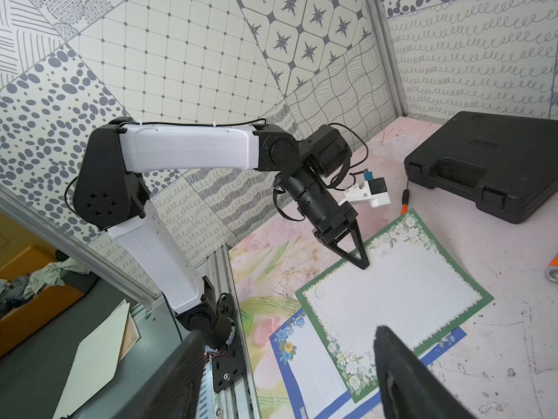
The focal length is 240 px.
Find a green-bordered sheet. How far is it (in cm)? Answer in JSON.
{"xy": [414, 292], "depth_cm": 40.8}
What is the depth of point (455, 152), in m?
0.481
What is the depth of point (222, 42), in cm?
58.0
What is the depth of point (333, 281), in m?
0.502
